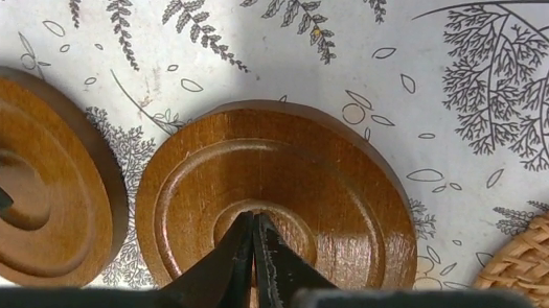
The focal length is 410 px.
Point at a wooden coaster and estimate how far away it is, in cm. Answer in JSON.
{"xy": [278, 159], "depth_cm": 13.9}
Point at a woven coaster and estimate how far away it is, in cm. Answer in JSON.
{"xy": [541, 264], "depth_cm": 13.2}
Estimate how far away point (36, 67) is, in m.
0.166
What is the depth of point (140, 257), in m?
0.190
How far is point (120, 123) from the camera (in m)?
0.164
